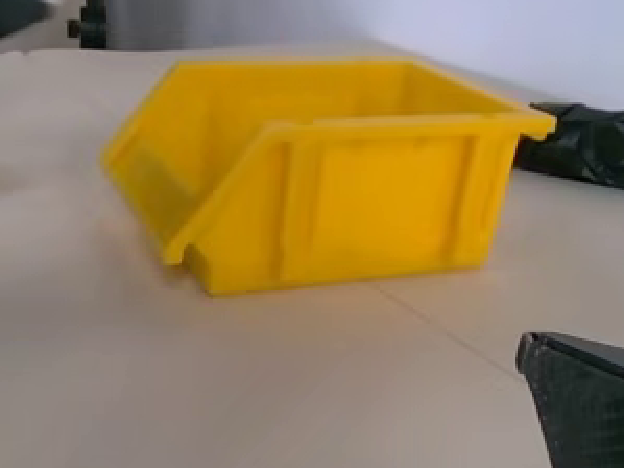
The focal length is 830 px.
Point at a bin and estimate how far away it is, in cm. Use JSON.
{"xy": [270, 176], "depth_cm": 33.2}
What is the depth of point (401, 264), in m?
0.387
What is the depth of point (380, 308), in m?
0.365
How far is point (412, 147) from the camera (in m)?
0.349
